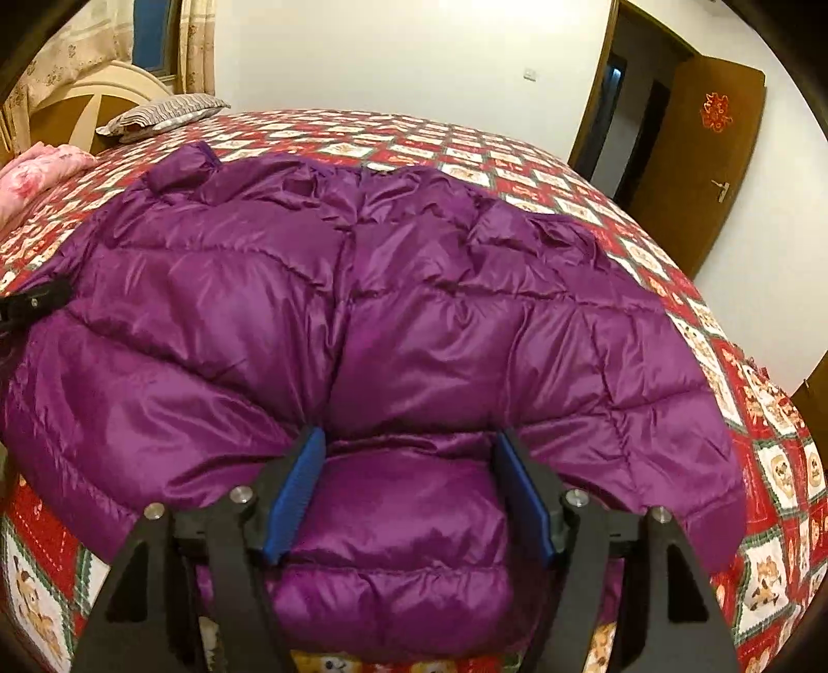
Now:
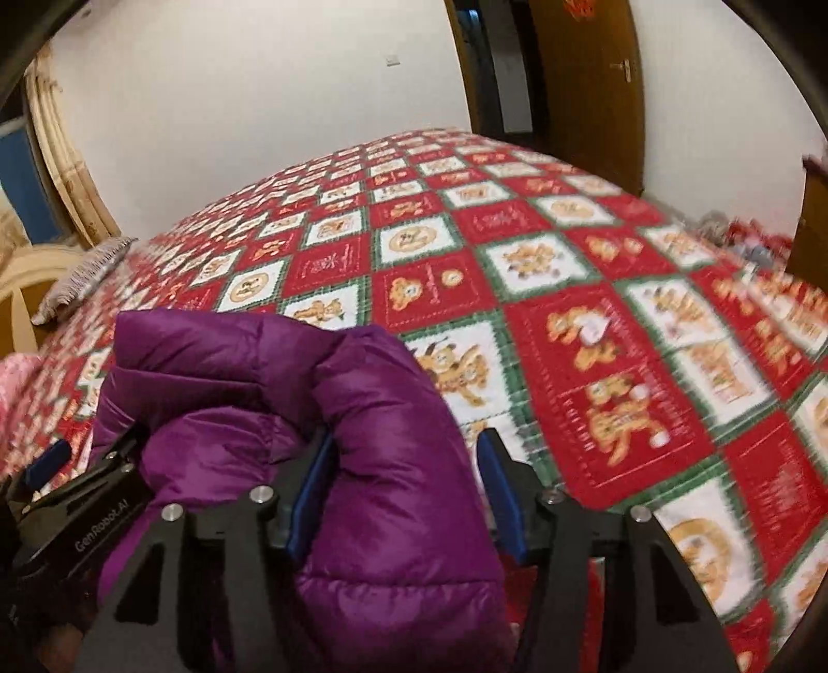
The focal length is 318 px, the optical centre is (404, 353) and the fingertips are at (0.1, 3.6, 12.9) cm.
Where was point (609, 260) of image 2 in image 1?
[661, 295]
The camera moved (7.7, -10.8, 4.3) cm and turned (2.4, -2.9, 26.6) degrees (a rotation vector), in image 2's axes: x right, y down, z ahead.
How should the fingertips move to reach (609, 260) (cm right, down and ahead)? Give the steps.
Same point in image 1: (661, 295)
Lens distortion: too large to triangulate
Depth ≈ 22.7 cm
Right of the camera ≈ 17.9 cm
Down from the camera ≈ -8.1 cm
From the fingertips = (right, down, depth) − fingertips = (17.9, -8.1, 22.7) − (0.1, 3.6, 12.9) = (17.8, -11.7, 9.8) cm
Between the fingers? no
